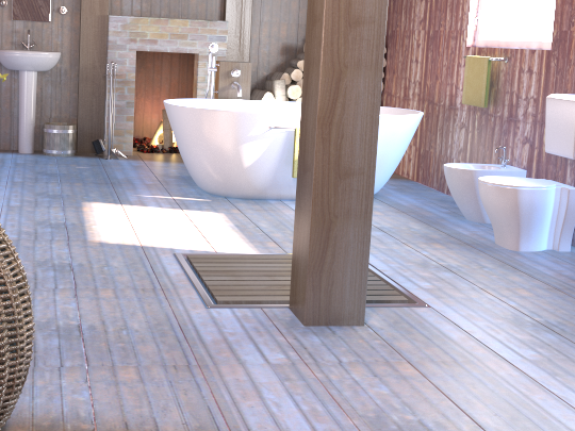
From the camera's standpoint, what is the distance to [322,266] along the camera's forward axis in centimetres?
385

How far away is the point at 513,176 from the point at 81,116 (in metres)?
4.21

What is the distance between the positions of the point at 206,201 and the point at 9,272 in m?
4.13

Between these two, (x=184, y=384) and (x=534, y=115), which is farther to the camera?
(x=534, y=115)

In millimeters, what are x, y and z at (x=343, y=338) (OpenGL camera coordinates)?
(215, -481, -3754)

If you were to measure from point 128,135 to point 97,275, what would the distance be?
4481mm

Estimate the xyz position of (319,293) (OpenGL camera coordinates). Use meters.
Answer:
(0.13, -0.31, -3.87)

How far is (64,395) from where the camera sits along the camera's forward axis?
9.76ft

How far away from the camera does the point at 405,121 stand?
271 inches

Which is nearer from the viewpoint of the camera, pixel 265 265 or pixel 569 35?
pixel 265 265

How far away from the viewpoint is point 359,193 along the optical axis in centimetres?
383

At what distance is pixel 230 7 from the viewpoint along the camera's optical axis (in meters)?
8.89

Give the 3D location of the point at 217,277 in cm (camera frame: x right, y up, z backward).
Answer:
(-33, -29, -452)

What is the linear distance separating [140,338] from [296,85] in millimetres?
5521

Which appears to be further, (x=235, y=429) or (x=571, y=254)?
(x=571, y=254)

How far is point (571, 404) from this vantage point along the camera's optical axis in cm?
324

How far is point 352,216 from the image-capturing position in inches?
151

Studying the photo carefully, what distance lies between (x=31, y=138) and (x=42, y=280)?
4510 mm

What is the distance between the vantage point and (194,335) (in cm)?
366

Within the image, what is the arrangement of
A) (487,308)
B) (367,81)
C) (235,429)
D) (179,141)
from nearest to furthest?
(235,429) < (367,81) < (487,308) < (179,141)

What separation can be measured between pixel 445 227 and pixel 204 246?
5.88 ft

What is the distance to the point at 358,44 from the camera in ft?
12.2

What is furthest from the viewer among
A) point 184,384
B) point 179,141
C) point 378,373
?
point 179,141
